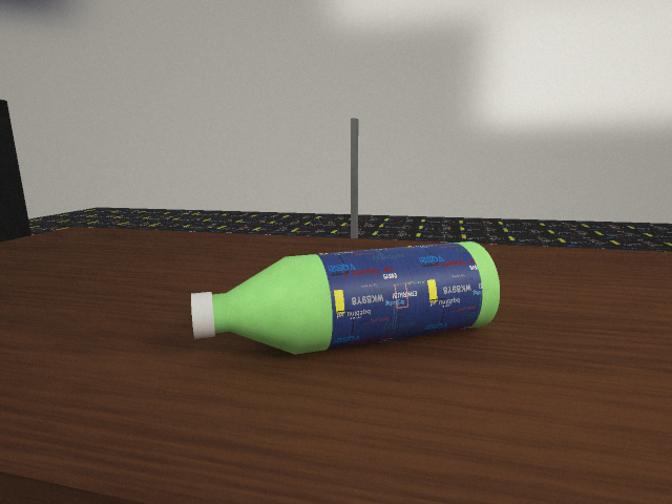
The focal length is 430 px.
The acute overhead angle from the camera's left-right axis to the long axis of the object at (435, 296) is 17°.
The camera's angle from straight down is 76°.
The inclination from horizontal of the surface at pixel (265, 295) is 55°.
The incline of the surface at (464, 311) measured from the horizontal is 77°.
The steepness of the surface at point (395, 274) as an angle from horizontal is 48°.
